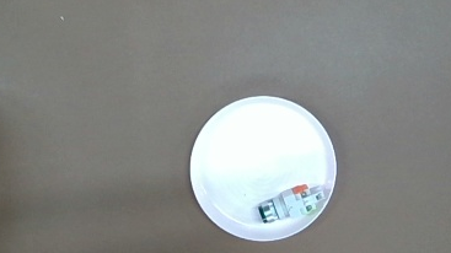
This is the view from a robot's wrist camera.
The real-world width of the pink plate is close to 19 cm.
